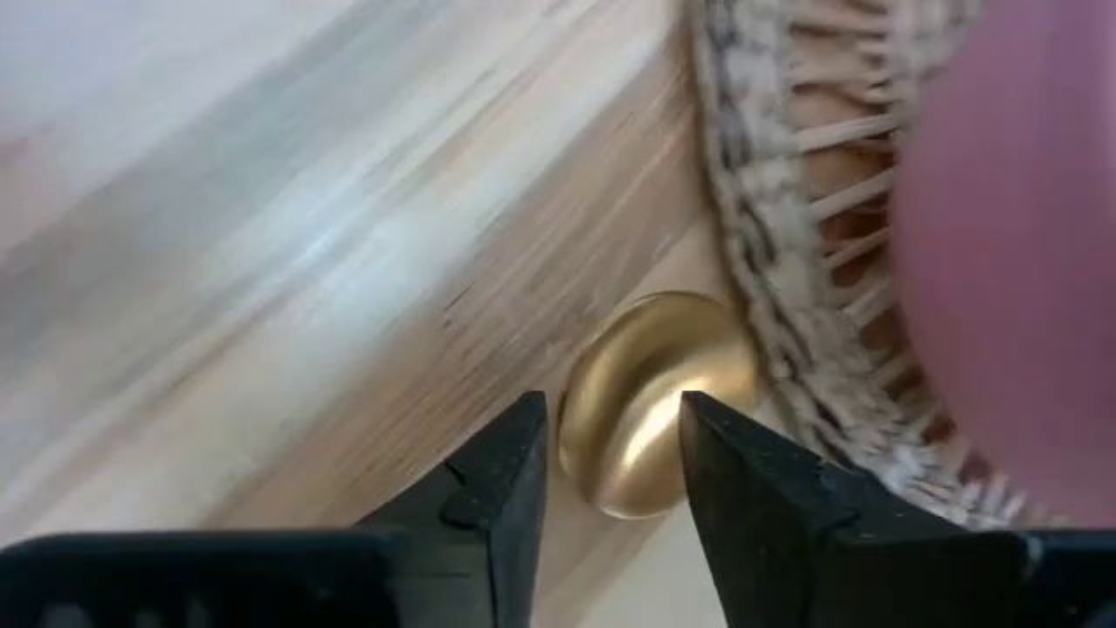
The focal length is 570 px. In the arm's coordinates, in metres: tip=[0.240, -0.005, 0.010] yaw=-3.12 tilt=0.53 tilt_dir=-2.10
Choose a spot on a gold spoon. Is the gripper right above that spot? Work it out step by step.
Gold spoon: at (668, 349)
Where the gripper would land: (589, 413)
Gap right in the image ≈ 0.018 m
Gap up in the image ≈ 0.014 m
Image right, in the arm's axes = (cos(yaw), sin(yaw)) = (cos(-3.12), sin(-3.12)) = (-1.000, -0.022)
Image up, in the arm's axes = (-sin(yaw), cos(yaw)) = (0.022, -1.000)
Move = gap right · image right + gap up · image up = 0.018 · (-1.000, -0.022) + 0.014 · (0.022, -1.000) = (-0.018, -0.014) m
New position = tip + move = (0.240, -0.005) + (-0.018, -0.014) = (0.222, -0.019) m
Length of the move = √((-0.018)² + (-0.014)²) = 0.023 m
Lined up (within 0.02 m)? 0.023 ≥ 0.02, so no
